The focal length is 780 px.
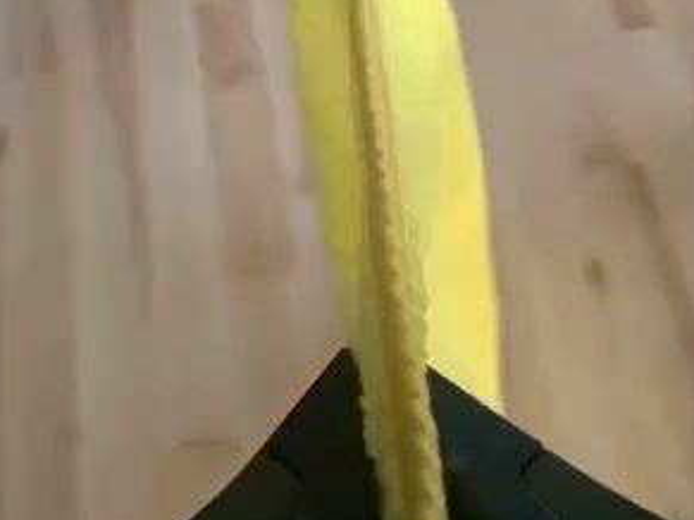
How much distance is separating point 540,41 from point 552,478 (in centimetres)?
49.2

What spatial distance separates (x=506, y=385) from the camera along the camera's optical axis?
0.43m

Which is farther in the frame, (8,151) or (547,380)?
(8,151)

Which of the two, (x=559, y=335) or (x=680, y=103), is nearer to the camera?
(x=559, y=335)

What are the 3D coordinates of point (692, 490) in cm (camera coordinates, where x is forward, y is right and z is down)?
(40.6, 17.7, 11.8)

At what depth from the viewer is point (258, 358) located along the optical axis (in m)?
0.45

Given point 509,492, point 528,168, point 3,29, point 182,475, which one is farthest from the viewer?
point 3,29

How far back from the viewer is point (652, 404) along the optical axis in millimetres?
424

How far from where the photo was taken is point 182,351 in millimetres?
449

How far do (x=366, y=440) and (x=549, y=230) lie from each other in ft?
1.34

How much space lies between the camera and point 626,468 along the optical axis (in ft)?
1.35

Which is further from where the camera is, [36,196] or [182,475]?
[36,196]

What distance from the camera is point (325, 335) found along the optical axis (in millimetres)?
448

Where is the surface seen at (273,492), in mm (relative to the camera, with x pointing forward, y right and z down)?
(66, -6, 20)

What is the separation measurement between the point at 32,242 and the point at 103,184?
57 mm

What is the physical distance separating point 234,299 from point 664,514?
257 mm

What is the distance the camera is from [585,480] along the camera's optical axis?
71mm

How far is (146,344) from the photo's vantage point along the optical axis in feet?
1.48

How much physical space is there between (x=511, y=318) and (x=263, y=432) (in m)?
0.15

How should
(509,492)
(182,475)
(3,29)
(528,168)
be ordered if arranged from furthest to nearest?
(3,29), (528,168), (182,475), (509,492)

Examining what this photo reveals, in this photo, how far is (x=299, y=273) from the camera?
0.46 metres

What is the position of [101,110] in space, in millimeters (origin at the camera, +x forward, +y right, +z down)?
(519, -166, -100)

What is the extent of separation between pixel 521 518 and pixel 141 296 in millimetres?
422
